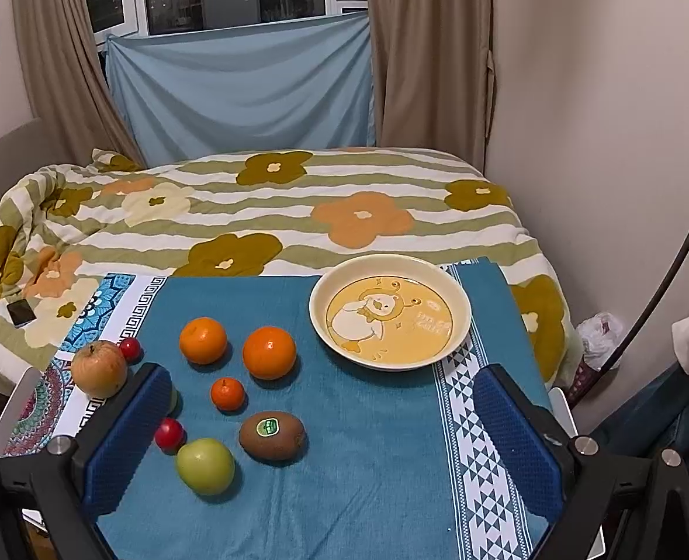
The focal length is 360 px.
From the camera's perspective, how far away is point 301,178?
1.206 m

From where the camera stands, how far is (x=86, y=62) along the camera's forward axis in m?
1.117

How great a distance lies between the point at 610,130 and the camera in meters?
0.697

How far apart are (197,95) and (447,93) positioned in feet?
3.854

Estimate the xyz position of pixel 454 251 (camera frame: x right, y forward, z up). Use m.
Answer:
(0.282, 0.882, 0.072)

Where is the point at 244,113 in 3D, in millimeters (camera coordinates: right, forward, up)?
(-472, 1537, 800)

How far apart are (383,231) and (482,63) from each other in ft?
3.088

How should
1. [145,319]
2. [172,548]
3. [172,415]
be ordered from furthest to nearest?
[145,319] → [172,415] → [172,548]

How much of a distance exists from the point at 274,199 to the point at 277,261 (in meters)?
0.322

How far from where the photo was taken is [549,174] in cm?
103.3

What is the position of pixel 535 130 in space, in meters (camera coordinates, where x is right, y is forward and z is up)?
(0.686, 1.062, 0.521)

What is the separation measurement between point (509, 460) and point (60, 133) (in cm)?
210.9

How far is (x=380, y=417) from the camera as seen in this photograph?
1.167 ft

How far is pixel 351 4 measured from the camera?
49.25 inches

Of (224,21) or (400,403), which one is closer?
(400,403)

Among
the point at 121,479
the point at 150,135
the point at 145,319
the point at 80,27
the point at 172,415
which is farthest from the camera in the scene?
the point at 150,135

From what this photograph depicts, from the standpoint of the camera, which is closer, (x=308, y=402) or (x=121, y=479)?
(x=121, y=479)

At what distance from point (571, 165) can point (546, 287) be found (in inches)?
18.37

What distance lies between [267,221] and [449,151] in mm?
1043

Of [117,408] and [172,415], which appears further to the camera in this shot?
[172,415]

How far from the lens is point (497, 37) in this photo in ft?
3.722

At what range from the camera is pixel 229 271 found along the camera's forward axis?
84.8 centimetres

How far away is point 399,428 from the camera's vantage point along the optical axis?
34.3 cm
